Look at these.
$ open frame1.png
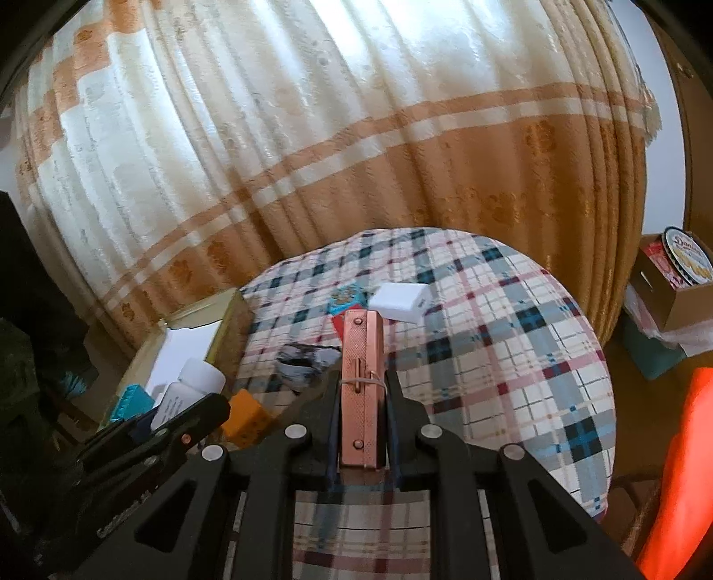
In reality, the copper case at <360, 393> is 0.017 meters wide.
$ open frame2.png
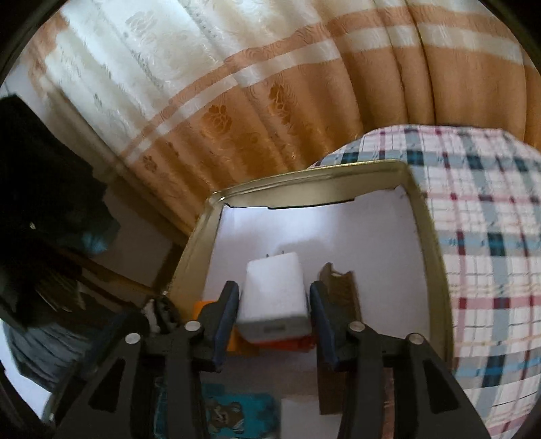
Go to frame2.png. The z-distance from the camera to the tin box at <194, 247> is 0.190 meters.
